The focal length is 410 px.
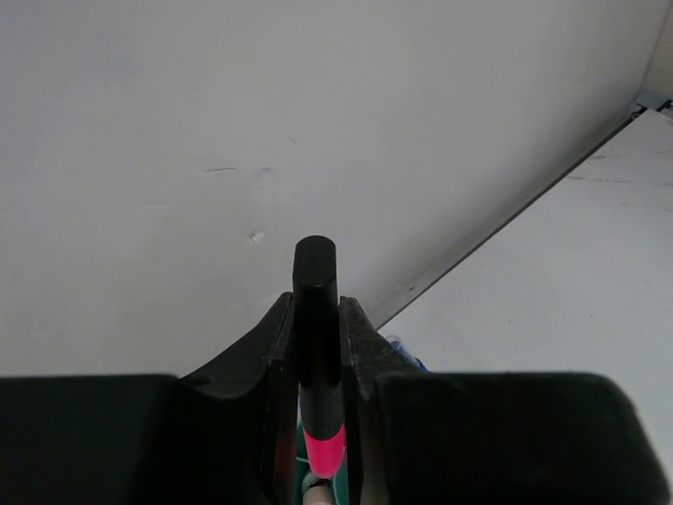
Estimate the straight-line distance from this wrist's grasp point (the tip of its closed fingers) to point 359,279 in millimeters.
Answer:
245

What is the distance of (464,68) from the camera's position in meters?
0.298

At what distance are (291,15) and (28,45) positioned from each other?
114 millimetres

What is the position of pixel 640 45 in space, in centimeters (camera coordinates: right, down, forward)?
(31.3, -22.1, 42.3)

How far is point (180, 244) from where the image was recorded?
9.98 inches

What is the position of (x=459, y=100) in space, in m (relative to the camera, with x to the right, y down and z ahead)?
(0.092, -0.122, 0.316)

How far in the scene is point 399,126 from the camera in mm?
297

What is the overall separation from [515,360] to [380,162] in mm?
211

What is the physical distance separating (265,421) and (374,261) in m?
0.325

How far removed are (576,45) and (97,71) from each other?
380 millimetres

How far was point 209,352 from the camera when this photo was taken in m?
0.337

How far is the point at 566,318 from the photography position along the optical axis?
0.367 meters

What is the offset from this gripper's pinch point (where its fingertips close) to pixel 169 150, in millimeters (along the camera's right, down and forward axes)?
(-82, -72, 63)

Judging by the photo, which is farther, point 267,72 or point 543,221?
point 543,221

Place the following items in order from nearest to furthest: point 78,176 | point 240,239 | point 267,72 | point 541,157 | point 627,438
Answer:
point 627,438 → point 78,176 → point 267,72 → point 240,239 → point 541,157

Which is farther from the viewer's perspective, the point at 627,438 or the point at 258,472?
the point at 258,472

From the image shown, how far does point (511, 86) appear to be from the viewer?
342 mm

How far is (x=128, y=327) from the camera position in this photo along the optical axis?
272 millimetres

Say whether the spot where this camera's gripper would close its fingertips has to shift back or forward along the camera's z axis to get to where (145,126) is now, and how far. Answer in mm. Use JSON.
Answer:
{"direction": "forward", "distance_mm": 49}

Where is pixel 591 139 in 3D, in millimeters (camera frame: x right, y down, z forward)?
(302, -143, 488)

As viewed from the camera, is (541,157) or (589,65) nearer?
(589,65)

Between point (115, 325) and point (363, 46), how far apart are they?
232 millimetres

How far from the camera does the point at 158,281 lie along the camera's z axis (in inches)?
10.30

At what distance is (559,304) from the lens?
0.374m

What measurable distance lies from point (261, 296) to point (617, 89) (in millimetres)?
450

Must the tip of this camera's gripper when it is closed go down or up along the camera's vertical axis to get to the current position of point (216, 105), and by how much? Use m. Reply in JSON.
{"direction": "up", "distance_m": 0.095}

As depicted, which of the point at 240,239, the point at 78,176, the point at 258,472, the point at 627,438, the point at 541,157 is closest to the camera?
the point at 627,438
